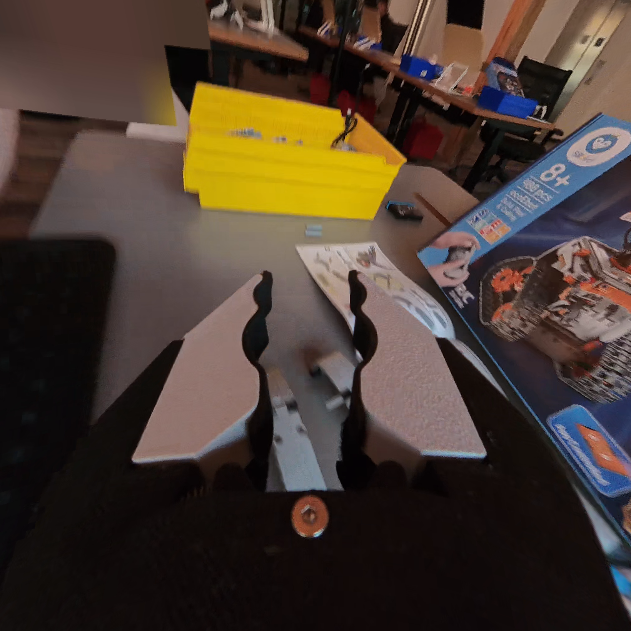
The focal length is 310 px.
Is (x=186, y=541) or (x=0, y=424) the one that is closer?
(x=186, y=541)

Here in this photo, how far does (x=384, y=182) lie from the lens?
1.450 feet

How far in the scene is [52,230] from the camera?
12.76 inches

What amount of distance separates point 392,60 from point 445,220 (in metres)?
3.17

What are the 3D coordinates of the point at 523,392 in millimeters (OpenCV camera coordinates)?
(172, 63, 261)

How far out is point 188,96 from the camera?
5.029 feet

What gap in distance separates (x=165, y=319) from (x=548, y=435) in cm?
32.9

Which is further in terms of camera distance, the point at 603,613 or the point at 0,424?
the point at 0,424

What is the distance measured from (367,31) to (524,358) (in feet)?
12.53

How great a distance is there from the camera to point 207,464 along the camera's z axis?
0.214ft

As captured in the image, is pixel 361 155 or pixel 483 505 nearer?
pixel 483 505

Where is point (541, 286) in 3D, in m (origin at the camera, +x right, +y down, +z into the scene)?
(0.204, -0.027, 0.279)

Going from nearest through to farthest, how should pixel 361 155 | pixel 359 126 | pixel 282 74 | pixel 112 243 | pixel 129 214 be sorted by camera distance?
pixel 112 243 < pixel 129 214 < pixel 361 155 < pixel 359 126 < pixel 282 74

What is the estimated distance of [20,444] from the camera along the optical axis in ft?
0.58

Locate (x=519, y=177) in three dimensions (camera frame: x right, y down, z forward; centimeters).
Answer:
(22.5, -15.4, 33.5)

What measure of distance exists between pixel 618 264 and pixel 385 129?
4.27 m

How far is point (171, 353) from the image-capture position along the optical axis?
0.291 feet

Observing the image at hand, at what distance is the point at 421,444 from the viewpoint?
0.07 meters

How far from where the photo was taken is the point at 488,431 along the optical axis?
0.225 feet

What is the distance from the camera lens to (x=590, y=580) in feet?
0.16

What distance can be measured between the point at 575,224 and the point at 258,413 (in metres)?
0.34

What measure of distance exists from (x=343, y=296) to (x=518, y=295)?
0.542ft

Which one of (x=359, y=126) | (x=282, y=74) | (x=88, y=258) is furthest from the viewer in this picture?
(x=282, y=74)
